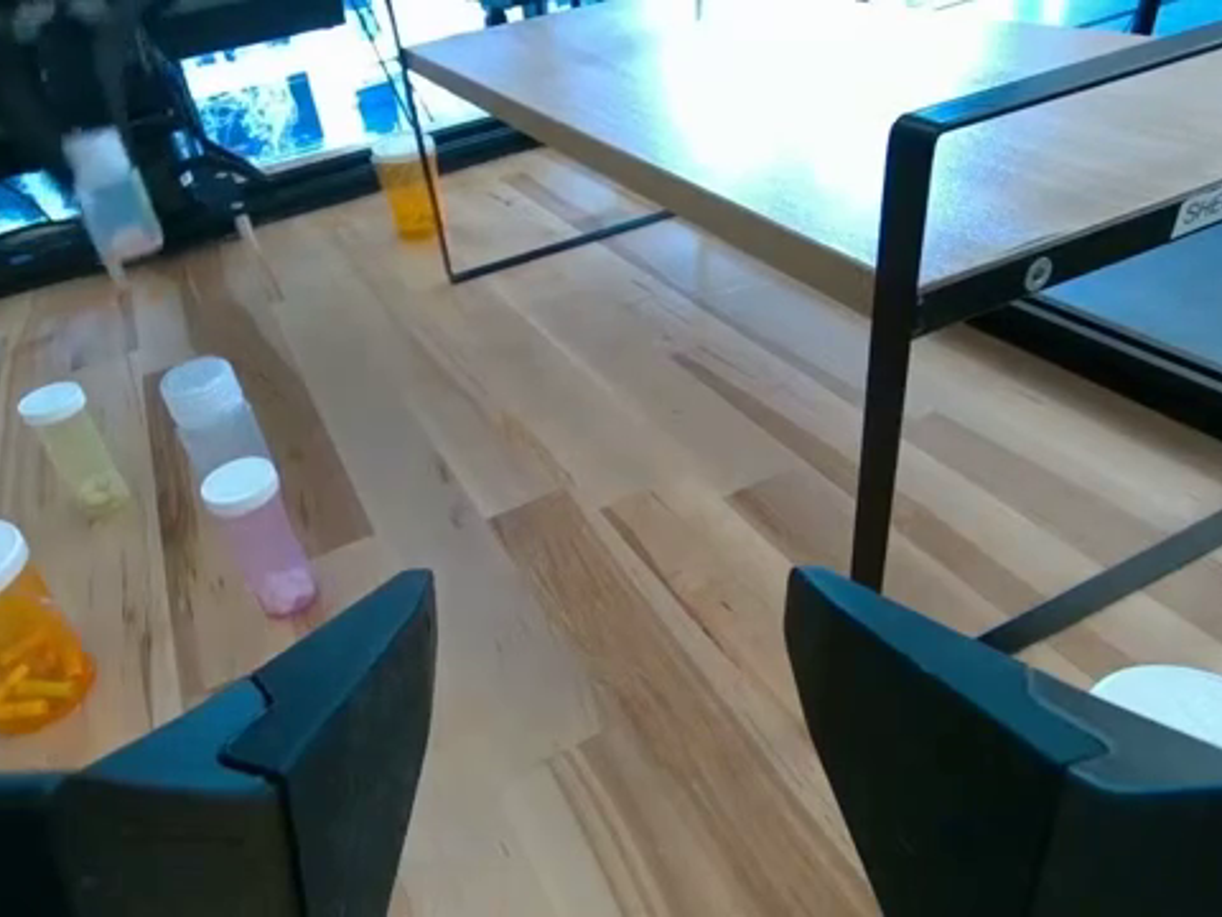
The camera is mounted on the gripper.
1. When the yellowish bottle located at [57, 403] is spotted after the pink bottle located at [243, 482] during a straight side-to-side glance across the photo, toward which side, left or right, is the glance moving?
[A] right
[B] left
B
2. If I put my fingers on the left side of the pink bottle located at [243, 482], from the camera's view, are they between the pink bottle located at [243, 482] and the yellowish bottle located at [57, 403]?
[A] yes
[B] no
A
